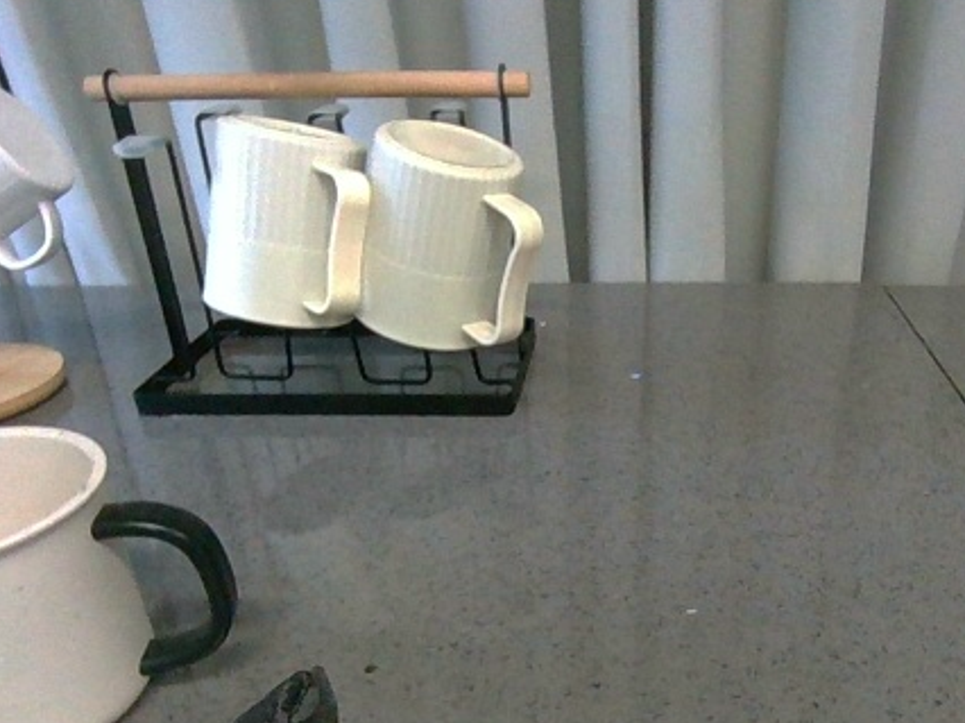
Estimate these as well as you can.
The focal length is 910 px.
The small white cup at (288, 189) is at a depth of 45.5 centimetres.
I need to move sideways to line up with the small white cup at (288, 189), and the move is 16.7 centimetres to the left.
